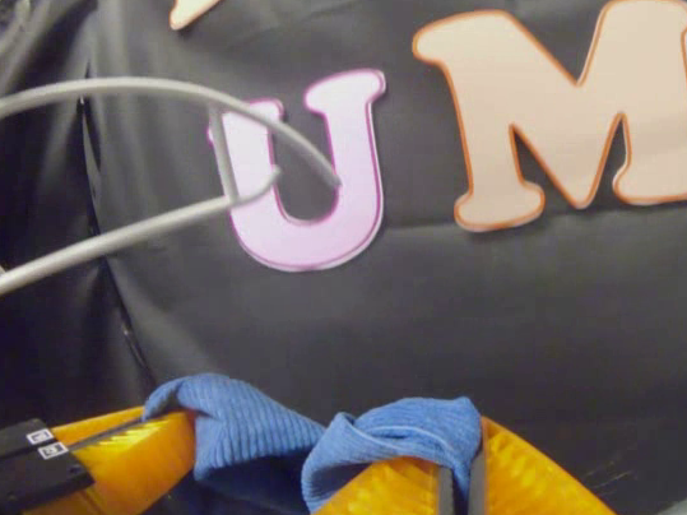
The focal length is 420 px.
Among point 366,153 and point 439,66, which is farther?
point 366,153

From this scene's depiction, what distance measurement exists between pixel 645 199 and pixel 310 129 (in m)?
0.464

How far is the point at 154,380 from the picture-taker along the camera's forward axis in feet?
2.663

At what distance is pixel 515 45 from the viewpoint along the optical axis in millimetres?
394

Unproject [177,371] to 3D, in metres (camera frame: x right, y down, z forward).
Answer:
(-0.360, 0.259, 0.773)

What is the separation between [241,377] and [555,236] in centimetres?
59.4

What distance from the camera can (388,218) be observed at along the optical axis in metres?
0.541

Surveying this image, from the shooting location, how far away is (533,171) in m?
0.443

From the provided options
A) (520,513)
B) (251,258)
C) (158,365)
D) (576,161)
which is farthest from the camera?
(158,365)

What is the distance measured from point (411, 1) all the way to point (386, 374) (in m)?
0.603

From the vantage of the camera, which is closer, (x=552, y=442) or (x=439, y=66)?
(x=439, y=66)

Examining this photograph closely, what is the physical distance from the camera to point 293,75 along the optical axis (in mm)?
552

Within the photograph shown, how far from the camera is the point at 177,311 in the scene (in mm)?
739

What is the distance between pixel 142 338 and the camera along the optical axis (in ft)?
2.569

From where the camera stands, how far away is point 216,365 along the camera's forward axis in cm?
73.2

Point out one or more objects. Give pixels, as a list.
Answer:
- cloth [251,439]

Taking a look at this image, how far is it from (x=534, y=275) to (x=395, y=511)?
45.7 cm

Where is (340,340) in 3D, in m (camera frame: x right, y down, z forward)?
(-0.008, 0.142, 0.608)
